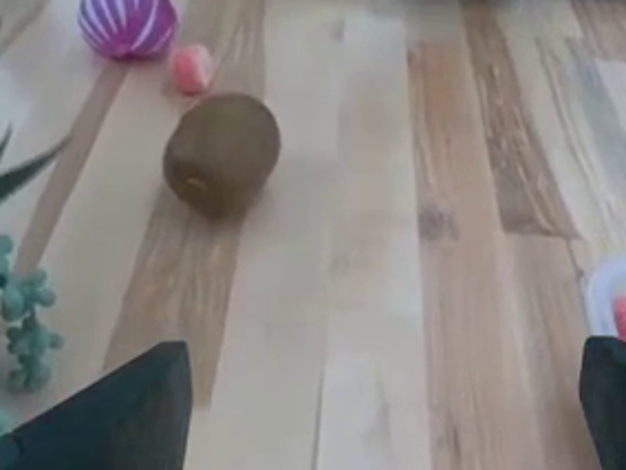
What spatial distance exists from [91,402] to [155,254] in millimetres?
260

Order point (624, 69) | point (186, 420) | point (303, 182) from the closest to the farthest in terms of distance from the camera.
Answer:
point (186, 420)
point (303, 182)
point (624, 69)

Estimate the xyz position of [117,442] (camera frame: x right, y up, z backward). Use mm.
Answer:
(-21, -22, -77)

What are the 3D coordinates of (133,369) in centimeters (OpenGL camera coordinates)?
(-2.4, -1.8, -9.4)

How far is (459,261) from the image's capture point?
346mm

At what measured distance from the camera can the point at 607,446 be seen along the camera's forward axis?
0.097 meters

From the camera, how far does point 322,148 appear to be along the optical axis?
40.5 cm

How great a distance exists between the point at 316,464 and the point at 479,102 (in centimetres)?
27.1

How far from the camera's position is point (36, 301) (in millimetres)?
258

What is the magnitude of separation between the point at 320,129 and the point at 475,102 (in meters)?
0.104

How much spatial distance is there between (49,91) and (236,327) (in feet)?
0.702

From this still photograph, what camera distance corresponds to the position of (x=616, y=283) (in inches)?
10.69

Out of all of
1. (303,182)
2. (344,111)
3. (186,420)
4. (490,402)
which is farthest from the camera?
(344,111)

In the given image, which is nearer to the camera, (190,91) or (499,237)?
(499,237)

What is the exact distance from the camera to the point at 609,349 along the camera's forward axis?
99mm

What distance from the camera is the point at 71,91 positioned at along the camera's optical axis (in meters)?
0.432

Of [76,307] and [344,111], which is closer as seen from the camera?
[76,307]

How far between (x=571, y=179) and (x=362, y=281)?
0.481ft

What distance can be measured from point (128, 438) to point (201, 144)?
26.6cm

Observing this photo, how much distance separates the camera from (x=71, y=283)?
12.70 inches

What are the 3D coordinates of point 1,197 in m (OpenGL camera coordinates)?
(-0.115, 0.014, -0.265)

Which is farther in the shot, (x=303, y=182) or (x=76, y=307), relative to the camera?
(x=303, y=182)

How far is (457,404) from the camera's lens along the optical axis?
28.7 centimetres
